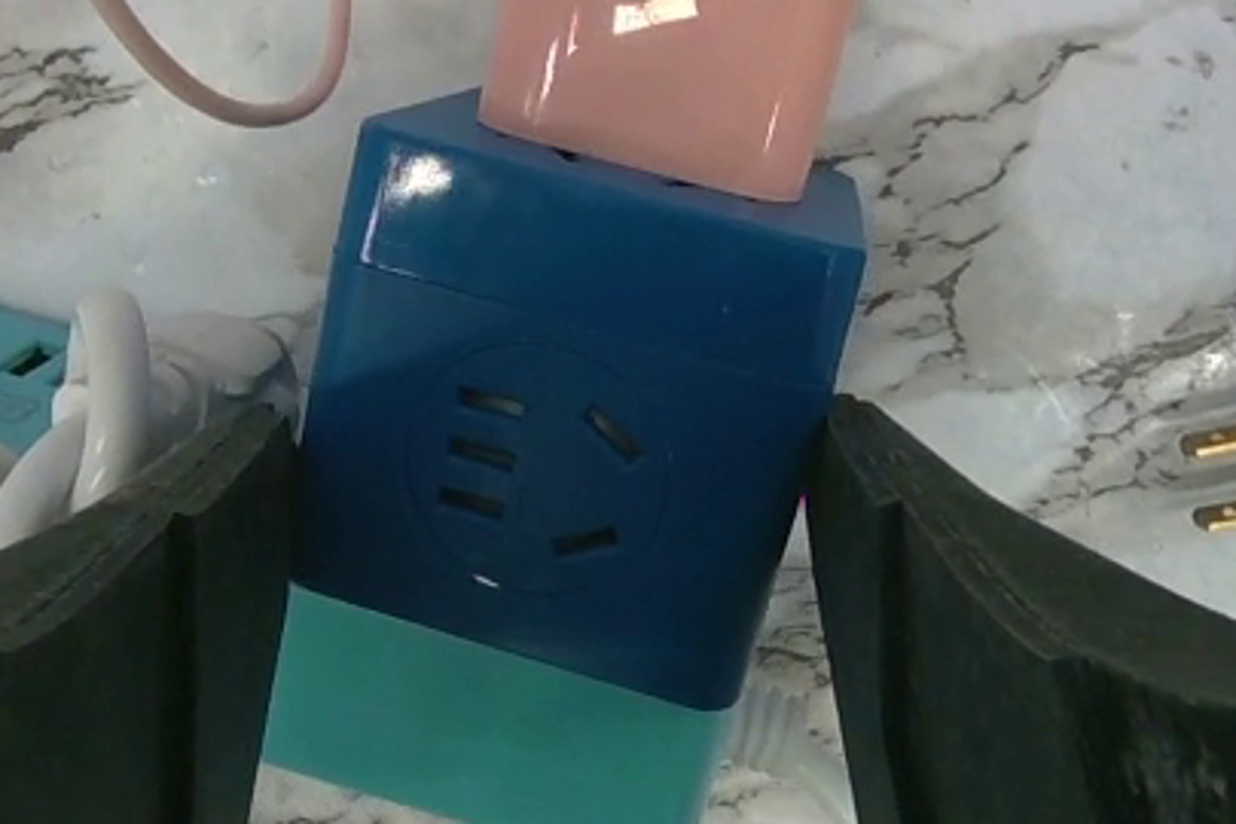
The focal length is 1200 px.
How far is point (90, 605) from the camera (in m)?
0.086
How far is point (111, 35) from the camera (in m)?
0.196
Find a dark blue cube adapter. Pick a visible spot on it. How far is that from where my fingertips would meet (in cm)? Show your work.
Where the fingertips would meet: at (557, 433), depth ≈ 14.9 cm
Dark blue cube adapter: at (575, 373), depth ≈ 13.3 cm
Ahead = object depth - fingertip depth = 13.3 - 14.9 = -1.6 cm
Right of the fingertips ≈ 0.3 cm
Down from the fingertips ≈ -0.9 cm
Straight-line distance = √(ahead² + right² + down²) = √((-1.6)² + 0.3² + (-0.9)²) = 1.9 cm
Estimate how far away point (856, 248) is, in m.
0.129
